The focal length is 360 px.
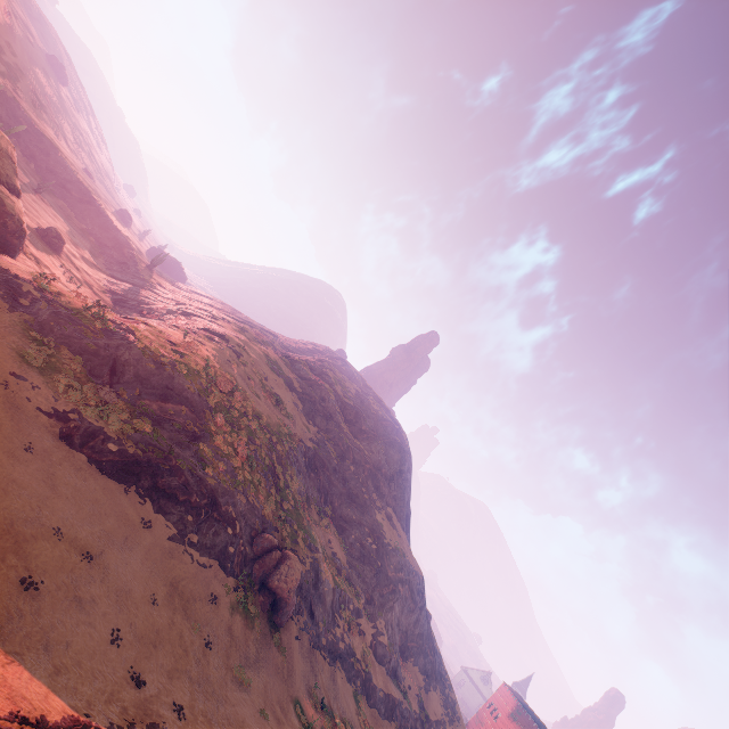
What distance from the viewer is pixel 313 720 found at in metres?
21.1

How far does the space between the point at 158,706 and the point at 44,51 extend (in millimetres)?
115852

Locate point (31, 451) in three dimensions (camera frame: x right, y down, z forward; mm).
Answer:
(-13775, 3603, 15070)

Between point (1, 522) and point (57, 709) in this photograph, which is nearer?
point (57, 709)

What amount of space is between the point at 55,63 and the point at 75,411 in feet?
326

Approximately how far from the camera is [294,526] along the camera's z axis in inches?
1220

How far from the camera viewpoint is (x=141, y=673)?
12883mm

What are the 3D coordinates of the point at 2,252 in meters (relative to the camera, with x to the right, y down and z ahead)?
(-22.53, -6.99, 22.70)

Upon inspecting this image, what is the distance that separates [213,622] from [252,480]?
9.95m

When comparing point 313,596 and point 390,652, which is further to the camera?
point 390,652

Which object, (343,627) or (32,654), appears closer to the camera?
(32,654)

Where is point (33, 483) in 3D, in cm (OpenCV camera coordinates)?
(-1289, 464, 1420)

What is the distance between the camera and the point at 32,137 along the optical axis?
5438 cm

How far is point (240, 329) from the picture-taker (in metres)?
56.8

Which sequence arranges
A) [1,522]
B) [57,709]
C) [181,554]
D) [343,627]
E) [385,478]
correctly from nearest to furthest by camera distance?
1. [57,709]
2. [1,522]
3. [181,554]
4. [343,627]
5. [385,478]

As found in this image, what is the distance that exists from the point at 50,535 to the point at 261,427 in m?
20.1

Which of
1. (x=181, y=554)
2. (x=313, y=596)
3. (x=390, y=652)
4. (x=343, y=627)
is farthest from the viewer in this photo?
(x=390, y=652)

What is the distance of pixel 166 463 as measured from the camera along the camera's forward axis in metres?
21.5

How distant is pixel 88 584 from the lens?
1343cm

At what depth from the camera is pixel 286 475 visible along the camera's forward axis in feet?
112

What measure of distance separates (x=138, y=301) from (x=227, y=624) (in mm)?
39423

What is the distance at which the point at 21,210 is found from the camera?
23.5 m

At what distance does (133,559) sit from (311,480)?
25.5 meters
